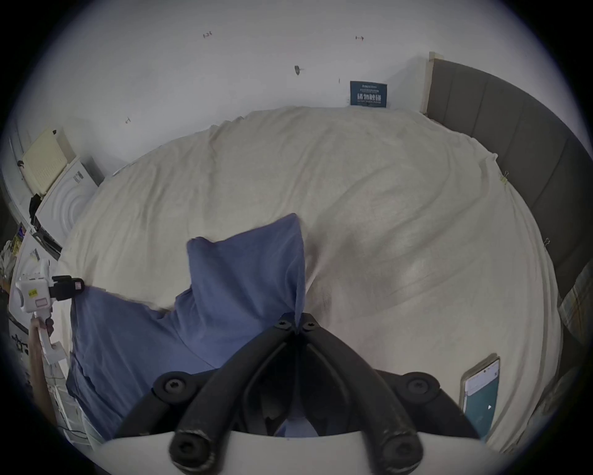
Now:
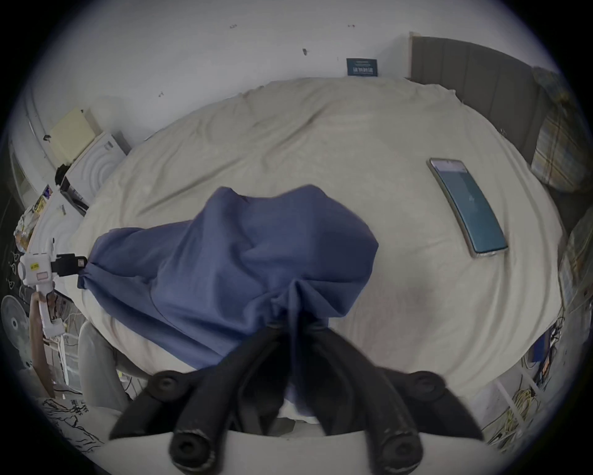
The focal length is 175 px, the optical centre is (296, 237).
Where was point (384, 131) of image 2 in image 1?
[431, 322]
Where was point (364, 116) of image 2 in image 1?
[406, 275]
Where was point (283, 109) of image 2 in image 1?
[261, 209]
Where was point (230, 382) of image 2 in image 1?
on the gripper
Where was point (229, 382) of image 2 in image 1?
on the gripper
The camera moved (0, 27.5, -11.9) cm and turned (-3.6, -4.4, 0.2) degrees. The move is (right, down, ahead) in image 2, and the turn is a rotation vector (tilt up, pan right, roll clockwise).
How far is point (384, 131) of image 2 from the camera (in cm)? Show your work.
Same point in image 1: (431, 322)
Lens distortion: too large to triangulate
Depth by eye ~ 25.3 cm
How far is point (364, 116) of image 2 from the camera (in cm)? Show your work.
Same point in image 1: (406, 275)
Lens distortion: too large to triangulate
Depth by eye ~ 28.2 cm
